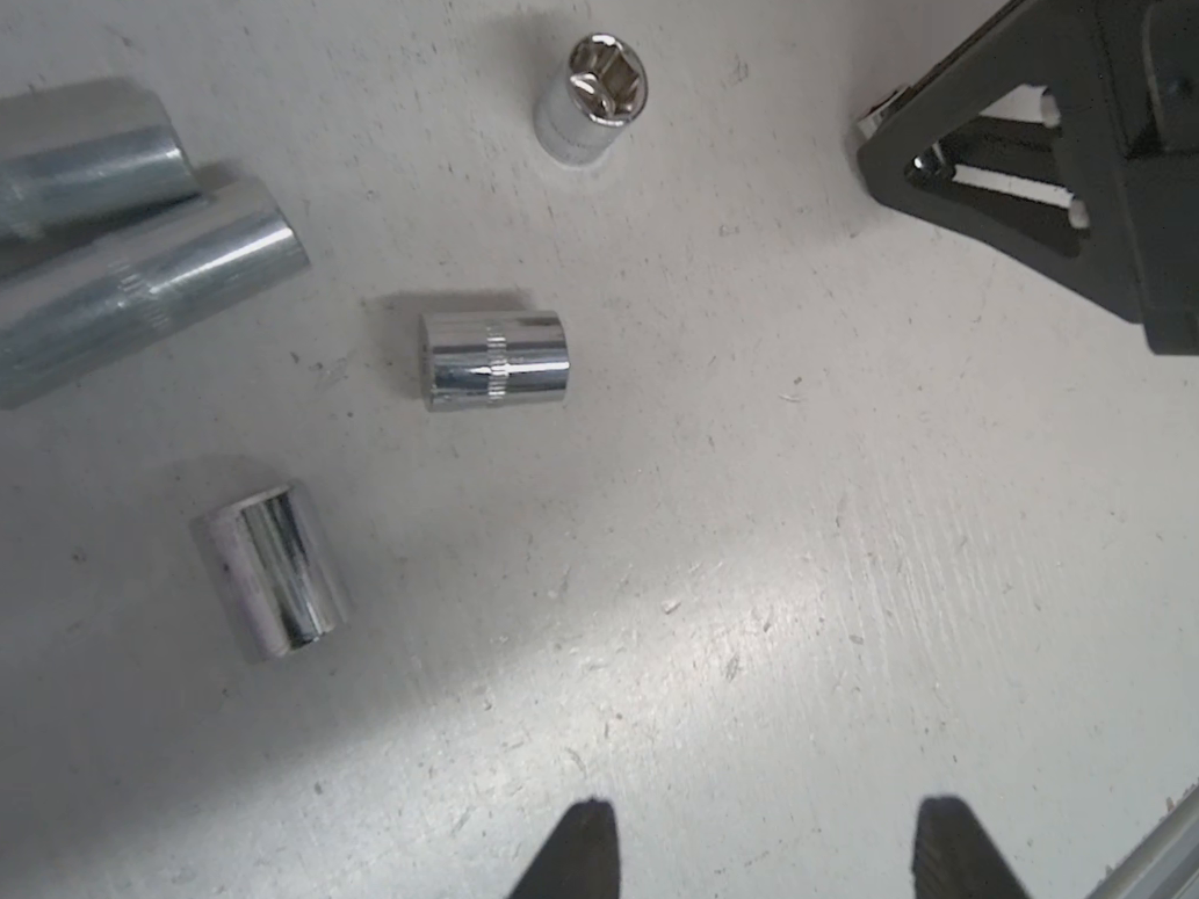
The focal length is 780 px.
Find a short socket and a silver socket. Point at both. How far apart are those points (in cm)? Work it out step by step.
Short socket: pixel (597, 93), depth ≈ 15.0 cm
Silver socket: pixel (496, 360), depth ≈ 14.5 cm
Difference in the image plane ≈ 5.2 cm
Depth difference = 15.0 − 14.5 = 0.5 cm
Total distance = √(difference in the image plane² + depth difference²) = √(5.2² + 0.5²) = 5.2 cm
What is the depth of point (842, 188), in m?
0.20
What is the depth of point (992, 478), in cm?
22.5
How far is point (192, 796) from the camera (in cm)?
13.4
